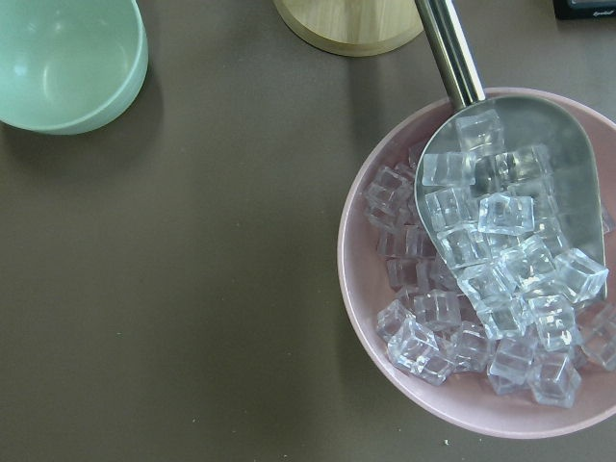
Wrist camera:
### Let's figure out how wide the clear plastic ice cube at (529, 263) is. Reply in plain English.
About 0.027 metres.

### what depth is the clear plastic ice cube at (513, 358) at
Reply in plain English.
Depth: 0.266 metres.

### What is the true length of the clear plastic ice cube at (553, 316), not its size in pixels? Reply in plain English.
Around 0.031 metres, longest side.

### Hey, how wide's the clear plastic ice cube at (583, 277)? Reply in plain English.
roughly 0.031 metres

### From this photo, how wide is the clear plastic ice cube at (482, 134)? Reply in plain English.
About 0.027 metres.

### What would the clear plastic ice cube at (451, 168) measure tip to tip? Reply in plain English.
Around 0.032 metres long.

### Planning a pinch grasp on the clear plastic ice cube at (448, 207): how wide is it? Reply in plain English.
I'd put it at 0.027 metres.

